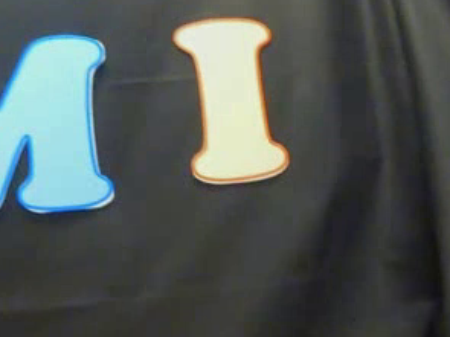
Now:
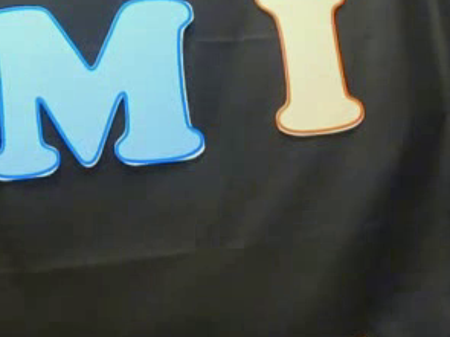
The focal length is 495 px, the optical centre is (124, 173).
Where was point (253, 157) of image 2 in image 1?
[167, 206]
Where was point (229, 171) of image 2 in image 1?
[140, 220]
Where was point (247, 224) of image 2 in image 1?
[157, 274]
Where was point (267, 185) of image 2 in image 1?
[181, 234]
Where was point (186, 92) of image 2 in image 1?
[94, 136]
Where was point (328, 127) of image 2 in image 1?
[248, 175]
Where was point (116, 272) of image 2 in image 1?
[16, 320]
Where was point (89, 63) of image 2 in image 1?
out of view
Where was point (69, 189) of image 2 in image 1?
out of view
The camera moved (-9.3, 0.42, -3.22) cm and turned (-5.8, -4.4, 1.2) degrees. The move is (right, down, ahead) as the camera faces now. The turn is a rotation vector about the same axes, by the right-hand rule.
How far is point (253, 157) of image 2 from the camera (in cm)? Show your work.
Same point in image 1: (167, 206)
Lens distortion: too large to triangulate
Estimated depth ≈ 80.4 cm
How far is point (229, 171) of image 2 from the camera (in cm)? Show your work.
Same point in image 1: (140, 220)
Lens distortion: too large to triangulate
Estimated depth ≈ 80.0 cm
